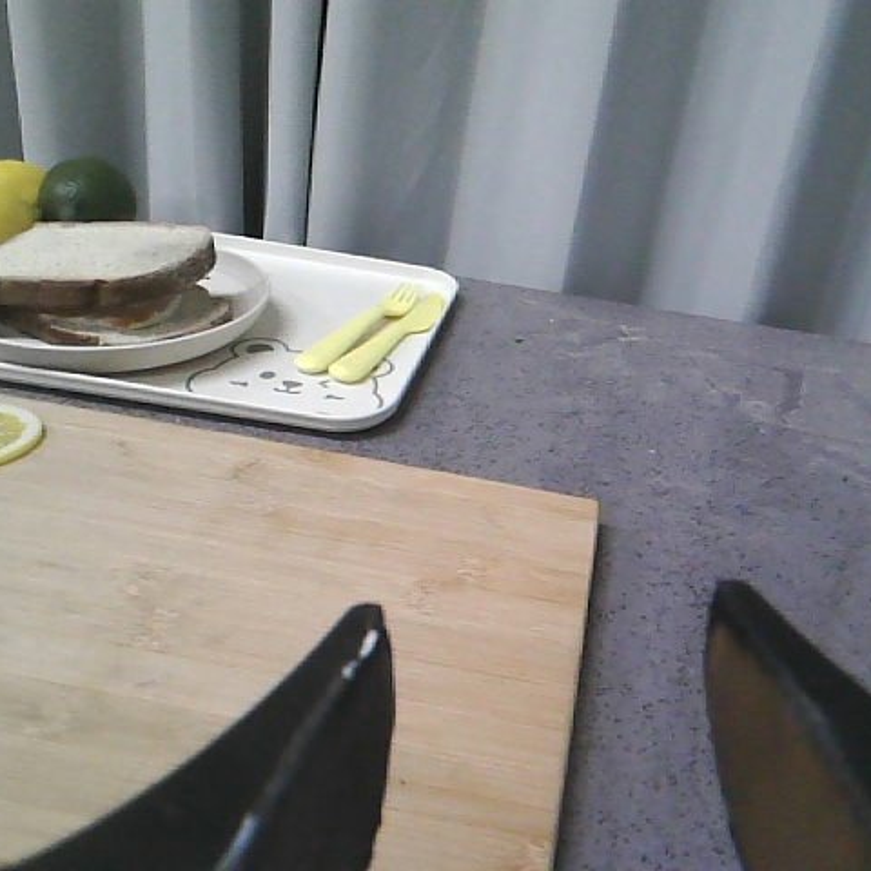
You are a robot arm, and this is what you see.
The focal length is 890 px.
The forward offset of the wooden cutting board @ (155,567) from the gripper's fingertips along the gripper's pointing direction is 8.8 inches.
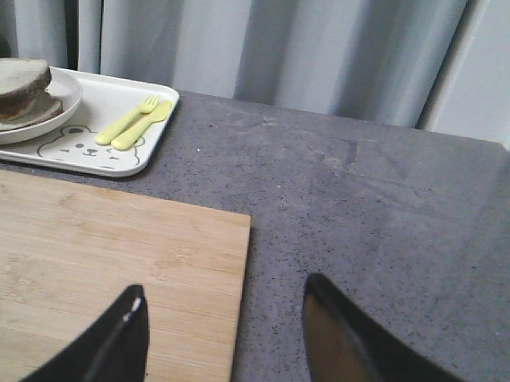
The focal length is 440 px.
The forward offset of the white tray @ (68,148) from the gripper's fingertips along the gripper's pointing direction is 15.8 inches.
